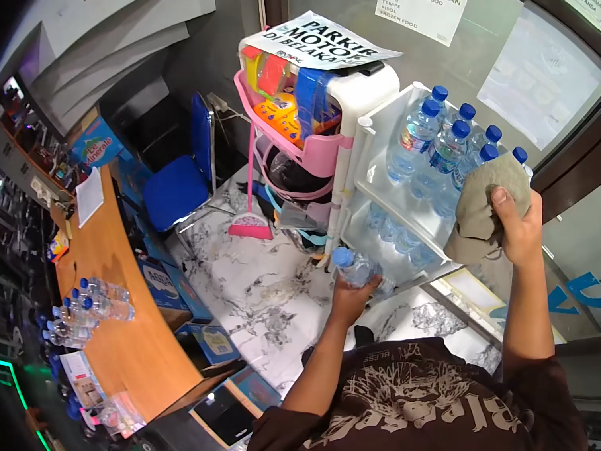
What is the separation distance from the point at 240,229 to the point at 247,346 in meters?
0.760

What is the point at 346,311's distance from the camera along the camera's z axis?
423mm

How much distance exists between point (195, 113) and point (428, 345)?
1.345 m

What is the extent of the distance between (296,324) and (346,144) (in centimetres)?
124.2

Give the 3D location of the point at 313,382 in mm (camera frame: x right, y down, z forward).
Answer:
(12, 287, 387)

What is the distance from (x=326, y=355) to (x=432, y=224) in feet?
1.177

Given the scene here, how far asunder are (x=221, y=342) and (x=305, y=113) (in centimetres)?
125.8

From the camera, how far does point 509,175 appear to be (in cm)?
17.4

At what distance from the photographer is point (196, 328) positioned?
116.5 centimetres

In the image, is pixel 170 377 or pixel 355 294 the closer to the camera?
pixel 355 294

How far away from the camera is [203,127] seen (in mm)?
1055

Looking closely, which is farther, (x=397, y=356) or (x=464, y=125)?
(x=397, y=356)

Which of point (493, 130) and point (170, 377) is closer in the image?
point (493, 130)

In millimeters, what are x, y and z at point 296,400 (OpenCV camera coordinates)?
(-21, 321, 372)

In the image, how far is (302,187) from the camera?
0.843m

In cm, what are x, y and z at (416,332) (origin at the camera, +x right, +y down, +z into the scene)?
(72.4, 70.3, 134.9)

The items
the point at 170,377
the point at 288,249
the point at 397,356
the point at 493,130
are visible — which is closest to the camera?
the point at 493,130

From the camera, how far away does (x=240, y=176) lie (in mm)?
1904

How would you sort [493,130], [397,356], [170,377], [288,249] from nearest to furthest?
[493,130], [397,356], [170,377], [288,249]

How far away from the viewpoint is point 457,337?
4.294 ft

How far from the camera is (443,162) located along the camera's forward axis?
1.266 ft

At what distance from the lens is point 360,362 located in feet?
1.607

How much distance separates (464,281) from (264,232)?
1.266 meters
